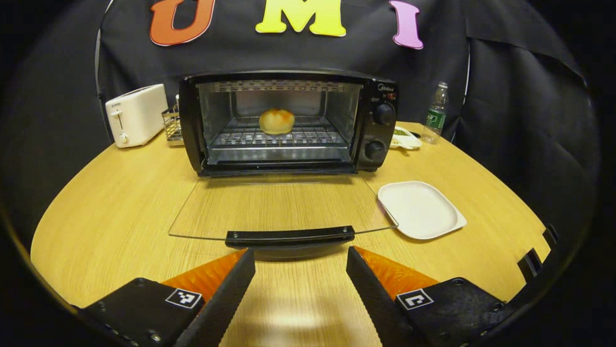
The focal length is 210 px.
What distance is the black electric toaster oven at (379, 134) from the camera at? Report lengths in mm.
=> roughly 306 mm
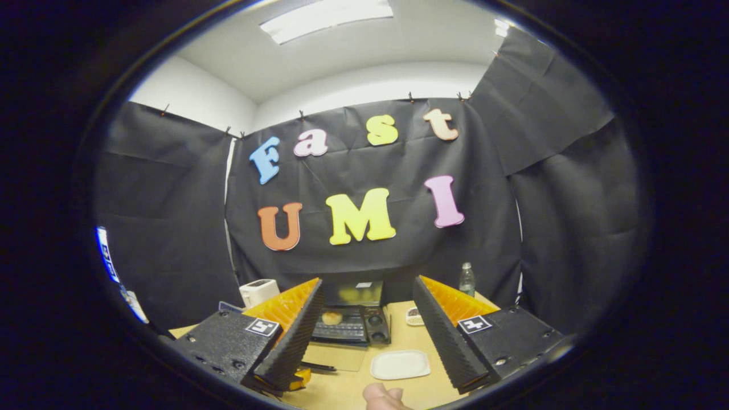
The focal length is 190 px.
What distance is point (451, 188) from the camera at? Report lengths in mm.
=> roughly 918 mm
